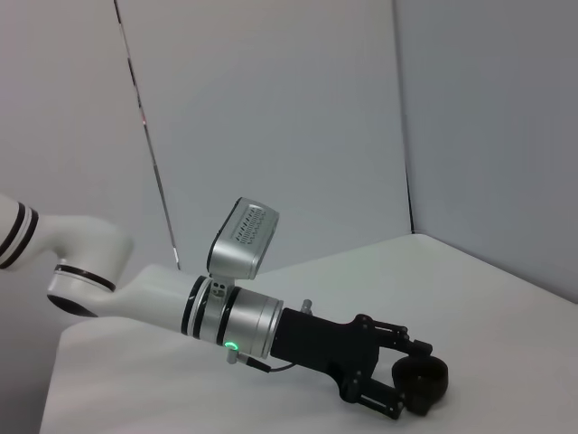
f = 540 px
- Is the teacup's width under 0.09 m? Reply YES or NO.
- YES
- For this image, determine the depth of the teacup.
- approximately 0.494 m
